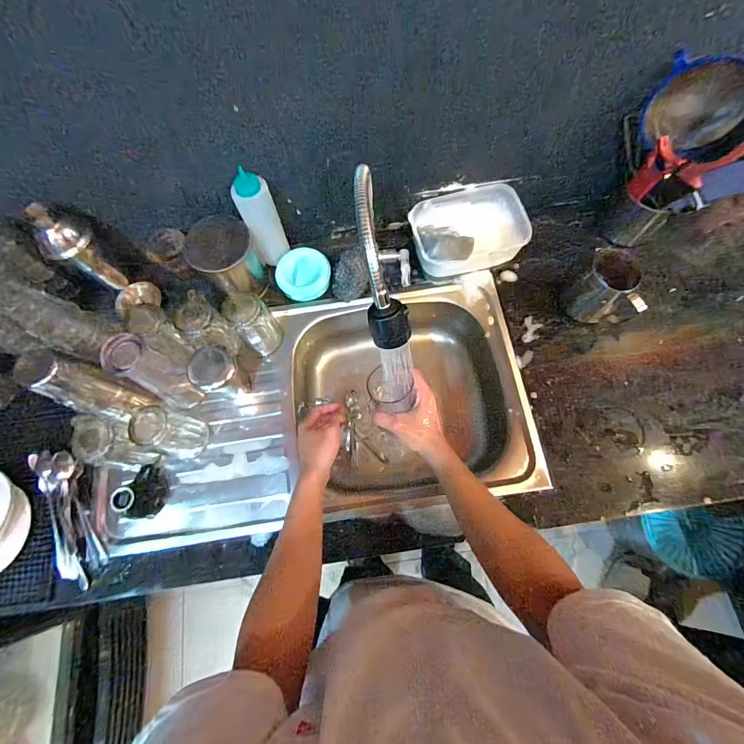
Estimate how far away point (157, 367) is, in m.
0.556
